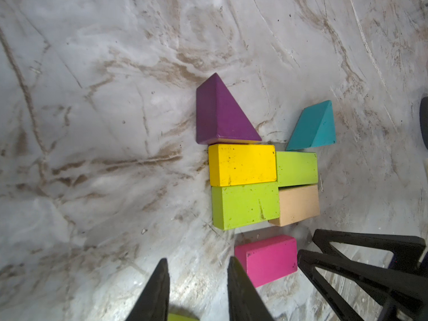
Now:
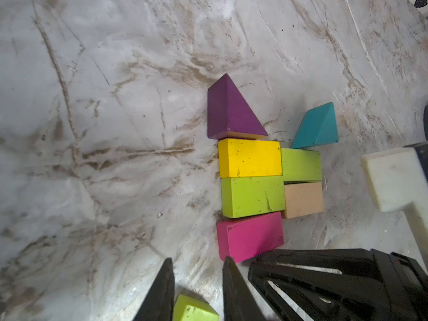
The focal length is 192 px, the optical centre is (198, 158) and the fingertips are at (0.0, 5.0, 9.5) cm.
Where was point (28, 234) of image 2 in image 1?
out of view
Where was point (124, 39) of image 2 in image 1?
[98, 34]
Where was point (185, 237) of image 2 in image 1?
[173, 252]
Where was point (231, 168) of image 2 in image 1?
[222, 176]
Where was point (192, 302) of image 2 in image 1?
[182, 318]
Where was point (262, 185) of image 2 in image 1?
[255, 193]
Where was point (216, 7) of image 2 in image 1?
out of view
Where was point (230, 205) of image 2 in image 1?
[220, 217]
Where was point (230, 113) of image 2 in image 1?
[220, 119]
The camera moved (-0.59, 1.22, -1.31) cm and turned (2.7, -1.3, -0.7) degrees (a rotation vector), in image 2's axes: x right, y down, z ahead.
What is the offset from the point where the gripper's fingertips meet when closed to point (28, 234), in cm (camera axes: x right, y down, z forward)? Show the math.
Same point in image 1: out of view, so can't triangulate
Depth by eye ~ 10.5 cm
Right of the camera ~ -9.3 cm
Down from the camera ~ 3.8 cm
From the fingertips = (right, down, depth) - fingertips = (-9.3, 3.8, 10.5) - (0.0, 5.0, 9.5) = (-9.3, -1.2, 1.0) cm
Would closing now pinch that exact spot? no
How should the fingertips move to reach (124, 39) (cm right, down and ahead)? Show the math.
Same point in image 1: (98, 34)
Lens distortion: small
With the camera's turn undone = (98, 34) rotated by (-2.7, 1.3, 0.7) degrees = (108, 47)
Shift in x = 108 - 124 = -16 px
Pixels from centre = 108 - 198 = -90 px
Depth = (focal length * move right - pixels from centre * move ahead) / shift = (192 * (-0.59) - (-90) * (-1.31)) / (-16) = (-113.28 - 117.9) / (-16) = -231.18 / (-16) = 14.4 cm
Right of the camera ~ -5.6 cm
Down from the camera ~ -8.4 cm
From the fingertips = (right, down, depth) - fingertips = (-5.6, -8.4, 14.4) - (0.0, 5.0, 9.5) = (-5.6, -13.4, 4.9) cm
Would closing now pinch that exact spot? no
